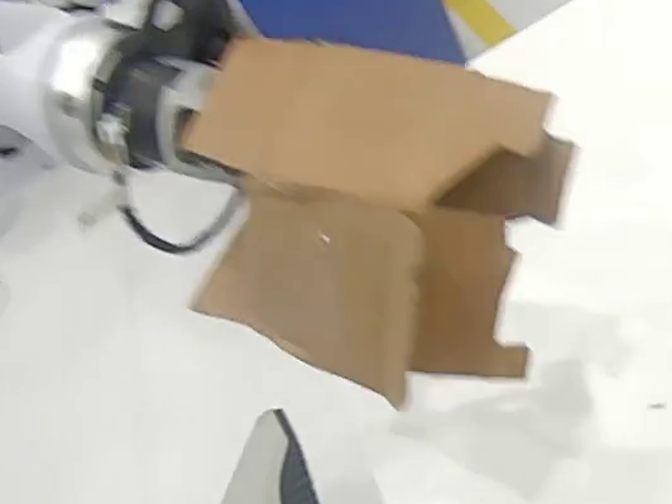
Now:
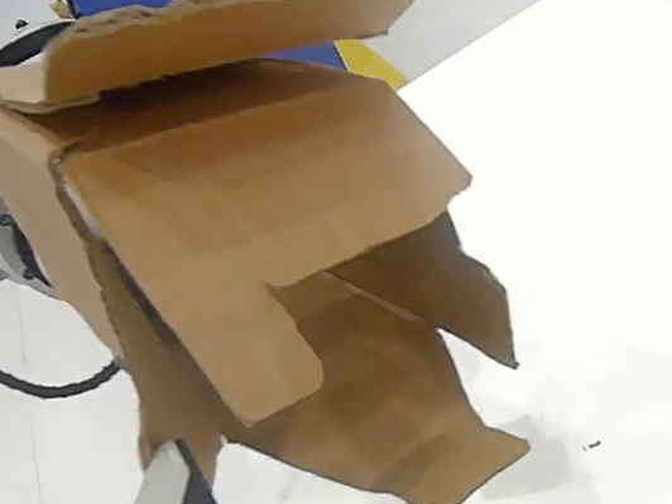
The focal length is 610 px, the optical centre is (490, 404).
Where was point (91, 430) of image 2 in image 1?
[183, 350]
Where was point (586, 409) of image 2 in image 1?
[655, 372]
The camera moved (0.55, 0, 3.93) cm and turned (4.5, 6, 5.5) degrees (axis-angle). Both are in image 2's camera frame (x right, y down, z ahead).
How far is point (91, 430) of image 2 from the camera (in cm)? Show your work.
Same point in image 1: (183, 350)
Lens distortion: too large to triangulate
Depth by eye ~ 134.3 cm
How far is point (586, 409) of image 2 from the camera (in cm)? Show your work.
Same point in image 1: (655, 372)
Lens distortion: small
With the camera's turn undone = (655, 372) rotated by (-4.5, -6, -5.5) degrees = (586, 408)
Parallax in y = 408 - 409 = -1 px, too small to triangulate
Depth by eye ~ 41.7 cm
